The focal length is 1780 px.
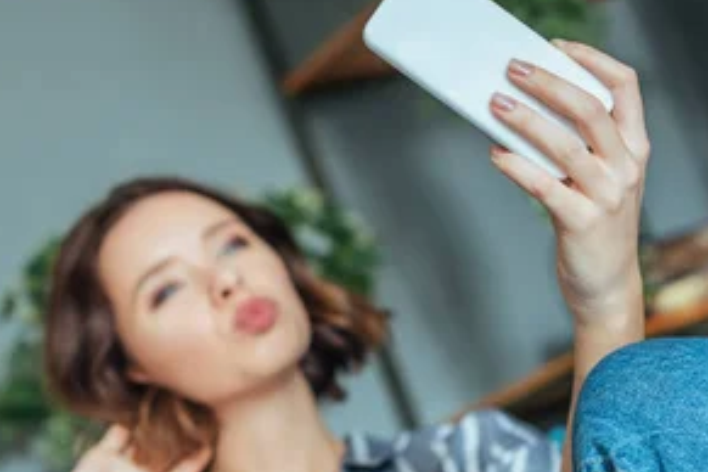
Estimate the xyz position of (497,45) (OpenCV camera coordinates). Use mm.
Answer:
(92, -122, 1151)

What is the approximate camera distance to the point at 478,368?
303 centimetres

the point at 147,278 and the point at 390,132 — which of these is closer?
the point at 147,278

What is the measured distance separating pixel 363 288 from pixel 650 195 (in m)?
0.71

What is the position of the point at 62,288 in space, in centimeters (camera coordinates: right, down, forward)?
(-28, 5, 173)

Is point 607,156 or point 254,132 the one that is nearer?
point 607,156

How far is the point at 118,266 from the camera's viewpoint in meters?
1.68

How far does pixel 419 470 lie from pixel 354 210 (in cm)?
148

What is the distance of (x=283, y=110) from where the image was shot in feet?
10.0

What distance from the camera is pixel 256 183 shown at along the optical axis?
2997 millimetres

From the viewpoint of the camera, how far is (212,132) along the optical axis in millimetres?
2987

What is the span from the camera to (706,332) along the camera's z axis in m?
2.70

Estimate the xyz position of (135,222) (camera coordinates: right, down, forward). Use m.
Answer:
(-0.21, -0.01, 1.69)

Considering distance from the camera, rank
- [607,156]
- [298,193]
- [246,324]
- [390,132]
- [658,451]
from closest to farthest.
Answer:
[658,451], [607,156], [246,324], [298,193], [390,132]

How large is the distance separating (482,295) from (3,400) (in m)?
0.91

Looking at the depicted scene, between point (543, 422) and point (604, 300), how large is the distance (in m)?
1.75

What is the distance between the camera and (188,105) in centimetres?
299

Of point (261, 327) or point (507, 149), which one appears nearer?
point (507, 149)

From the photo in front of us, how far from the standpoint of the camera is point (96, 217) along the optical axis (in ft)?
5.69

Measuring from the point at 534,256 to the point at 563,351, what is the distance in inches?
6.8

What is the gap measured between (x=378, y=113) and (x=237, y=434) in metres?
1.54

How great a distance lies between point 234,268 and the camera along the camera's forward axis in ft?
5.36

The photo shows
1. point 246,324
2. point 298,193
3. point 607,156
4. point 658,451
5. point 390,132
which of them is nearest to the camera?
point 658,451
